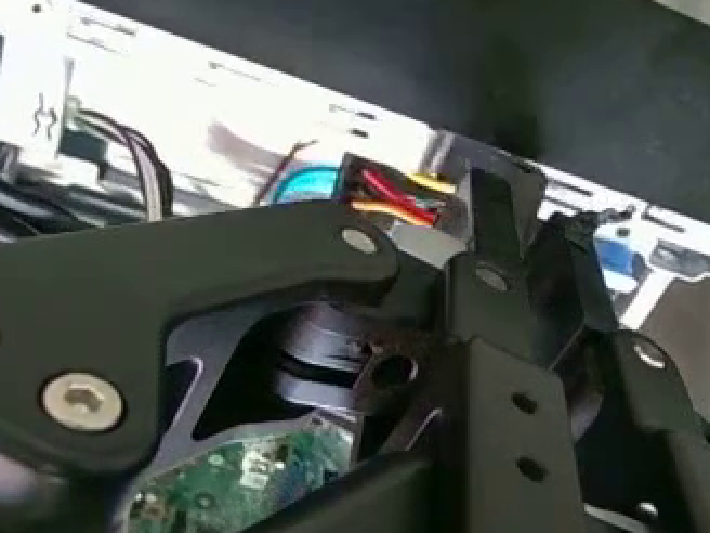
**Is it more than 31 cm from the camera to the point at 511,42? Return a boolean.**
False

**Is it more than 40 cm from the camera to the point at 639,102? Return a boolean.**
False

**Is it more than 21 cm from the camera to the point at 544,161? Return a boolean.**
False

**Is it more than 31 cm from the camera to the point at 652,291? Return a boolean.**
False

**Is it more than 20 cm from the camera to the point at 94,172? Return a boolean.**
True

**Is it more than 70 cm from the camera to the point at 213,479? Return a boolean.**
False

